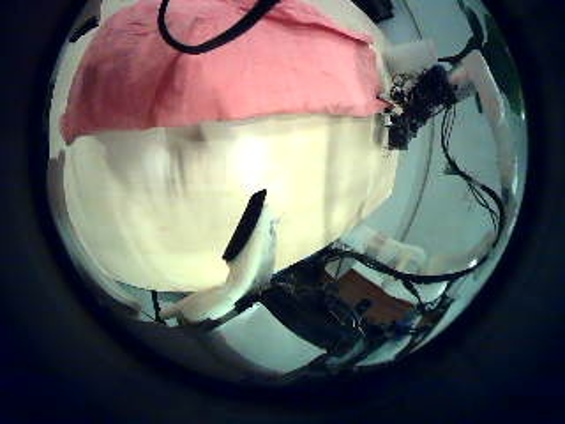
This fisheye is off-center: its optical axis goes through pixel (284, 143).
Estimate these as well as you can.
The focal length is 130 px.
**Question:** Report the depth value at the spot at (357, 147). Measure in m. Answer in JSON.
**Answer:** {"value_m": 0.30}

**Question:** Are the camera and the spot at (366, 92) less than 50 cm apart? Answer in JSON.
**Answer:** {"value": true}

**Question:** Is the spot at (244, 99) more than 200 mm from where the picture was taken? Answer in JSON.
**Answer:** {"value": false}

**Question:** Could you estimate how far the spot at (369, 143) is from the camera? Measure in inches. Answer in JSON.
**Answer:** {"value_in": 13}

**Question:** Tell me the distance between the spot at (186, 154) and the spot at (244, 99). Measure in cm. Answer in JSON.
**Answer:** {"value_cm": 9}

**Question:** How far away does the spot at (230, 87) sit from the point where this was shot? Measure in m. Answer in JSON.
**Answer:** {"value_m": 0.13}

